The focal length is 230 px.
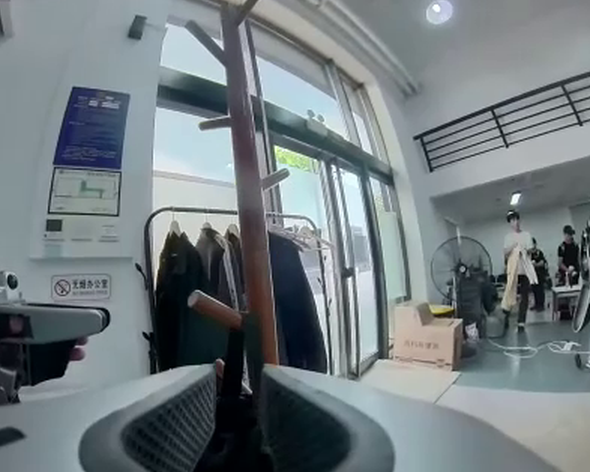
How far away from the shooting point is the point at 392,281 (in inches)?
122.05

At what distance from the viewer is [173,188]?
1283 millimetres

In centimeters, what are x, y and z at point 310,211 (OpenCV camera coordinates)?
(14.3, -23.2, 216.0)

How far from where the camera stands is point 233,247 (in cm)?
86.4

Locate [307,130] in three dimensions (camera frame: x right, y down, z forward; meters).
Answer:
(0.148, -1.063, 2.241)

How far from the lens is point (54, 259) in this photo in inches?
21.94

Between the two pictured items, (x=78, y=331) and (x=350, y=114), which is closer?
(x=78, y=331)

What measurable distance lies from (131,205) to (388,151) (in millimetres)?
3916

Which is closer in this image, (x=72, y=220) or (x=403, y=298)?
(x=72, y=220)

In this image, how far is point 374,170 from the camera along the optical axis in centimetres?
325.0

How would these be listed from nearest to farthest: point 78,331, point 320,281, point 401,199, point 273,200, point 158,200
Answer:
point 78,331, point 158,200, point 320,281, point 273,200, point 401,199

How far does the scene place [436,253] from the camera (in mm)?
3338

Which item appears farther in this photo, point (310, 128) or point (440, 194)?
point (440, 194)

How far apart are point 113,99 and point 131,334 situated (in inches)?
44.12

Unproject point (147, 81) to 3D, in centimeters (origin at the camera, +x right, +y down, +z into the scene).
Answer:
(-74.2, -87.0, 94.8)

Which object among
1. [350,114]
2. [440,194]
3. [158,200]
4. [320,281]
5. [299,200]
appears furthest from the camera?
[440,194]

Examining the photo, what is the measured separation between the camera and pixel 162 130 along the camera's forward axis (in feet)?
4.311

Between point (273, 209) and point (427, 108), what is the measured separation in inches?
178.16

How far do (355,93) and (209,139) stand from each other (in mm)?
3516

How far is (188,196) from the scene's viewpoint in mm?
1344

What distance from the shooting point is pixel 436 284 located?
128.18 inches

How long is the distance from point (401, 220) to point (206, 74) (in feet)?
10.620

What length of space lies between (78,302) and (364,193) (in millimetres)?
2993
